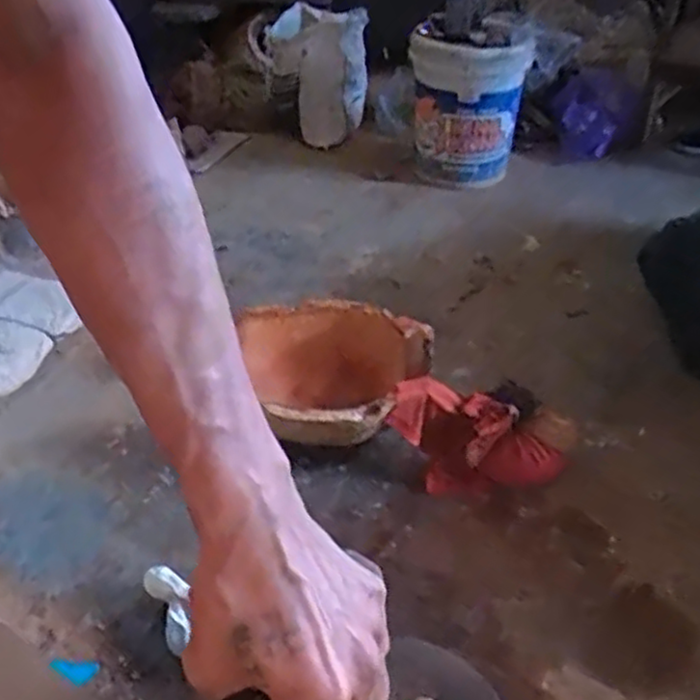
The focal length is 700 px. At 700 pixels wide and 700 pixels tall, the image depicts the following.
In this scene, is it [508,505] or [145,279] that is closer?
[145,279]

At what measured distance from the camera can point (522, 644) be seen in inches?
35.20

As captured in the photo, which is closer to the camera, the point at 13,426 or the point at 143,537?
the point at 143,537

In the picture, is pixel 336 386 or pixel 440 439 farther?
pixel 336 386

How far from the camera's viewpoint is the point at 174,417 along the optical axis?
320mm

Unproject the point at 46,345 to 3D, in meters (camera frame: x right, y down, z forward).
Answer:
(-0.552, -0.008, 1.279)

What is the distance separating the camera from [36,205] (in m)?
0.325

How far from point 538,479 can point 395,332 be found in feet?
1.033

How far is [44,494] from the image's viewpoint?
1.059m

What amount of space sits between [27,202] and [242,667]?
0.764ft

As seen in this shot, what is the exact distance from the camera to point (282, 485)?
0.340 meters

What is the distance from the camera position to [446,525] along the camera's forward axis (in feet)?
3.363

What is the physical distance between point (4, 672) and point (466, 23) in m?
1.694

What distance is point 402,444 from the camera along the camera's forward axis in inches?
43.22

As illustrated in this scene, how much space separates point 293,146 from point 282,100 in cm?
14.4

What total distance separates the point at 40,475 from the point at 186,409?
34.75 inches

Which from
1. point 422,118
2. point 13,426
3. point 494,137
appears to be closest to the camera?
point 13,426

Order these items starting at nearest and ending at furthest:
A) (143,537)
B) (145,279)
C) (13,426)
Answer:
(145,279), (143,537), (13,426)

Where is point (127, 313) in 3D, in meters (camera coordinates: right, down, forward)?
(-0.101, -0.017, 0.321)

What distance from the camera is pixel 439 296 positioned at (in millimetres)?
1488

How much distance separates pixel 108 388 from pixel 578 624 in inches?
32.64

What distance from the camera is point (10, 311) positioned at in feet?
4.352

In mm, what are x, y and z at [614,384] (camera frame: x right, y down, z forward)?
(486, 63, 1290)
